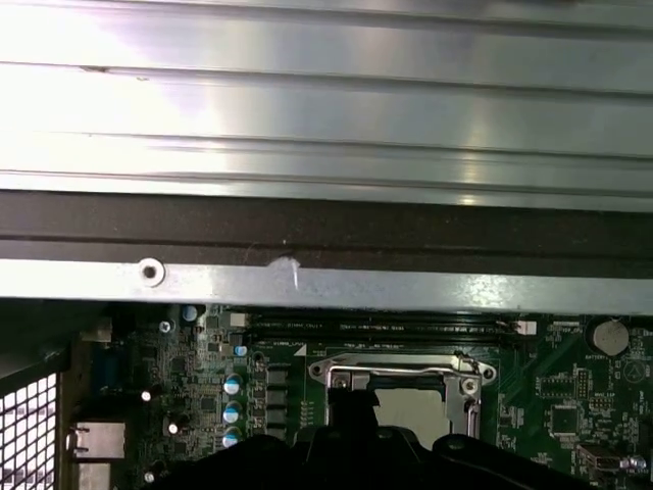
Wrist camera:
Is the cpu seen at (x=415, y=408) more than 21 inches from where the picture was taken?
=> No.
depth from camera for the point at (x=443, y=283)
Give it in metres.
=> 0.071
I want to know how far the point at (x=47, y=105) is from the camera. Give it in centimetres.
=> 24.2
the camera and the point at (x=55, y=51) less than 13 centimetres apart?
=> No.
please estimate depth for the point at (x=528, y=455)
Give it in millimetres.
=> 223
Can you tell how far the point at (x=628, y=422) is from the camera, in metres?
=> 0.225
